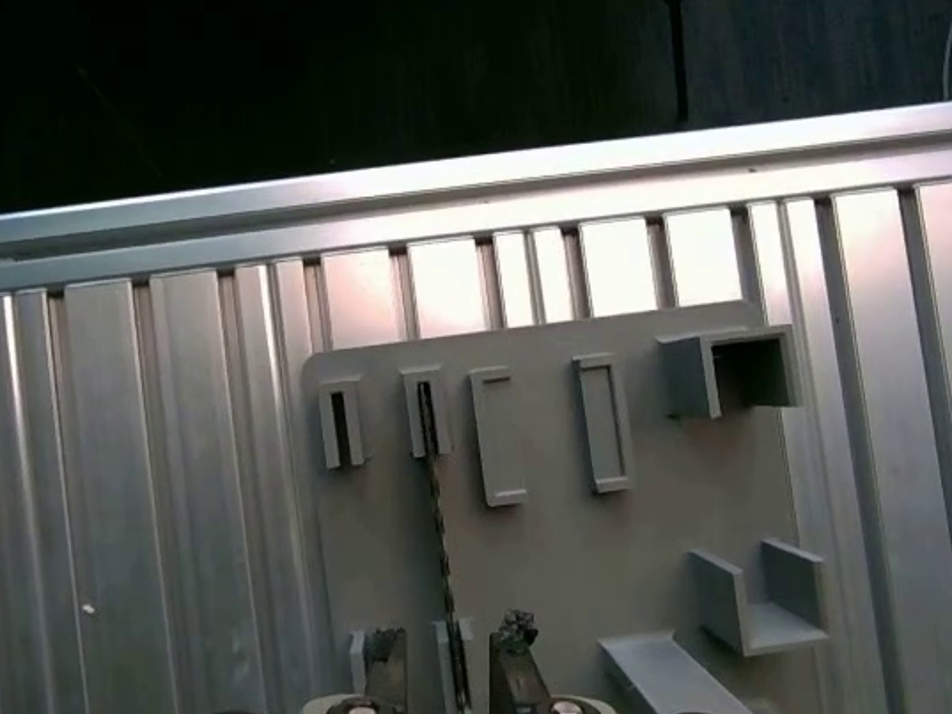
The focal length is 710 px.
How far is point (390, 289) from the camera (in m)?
0.322
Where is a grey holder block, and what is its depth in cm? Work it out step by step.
Location: (786, 619)
Endpoints: (699, 606), (820, 590)
Size in the image = √((820 − 699)² + (606 − 590)²) = 122 px
Physical size ≈ 4.7 cm
Depth = focal length × physical size ÷ size in the image = 710 × 4.7 ÷ 122 = 27.4 cm
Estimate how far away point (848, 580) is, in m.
0.316
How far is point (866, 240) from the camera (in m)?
0.323
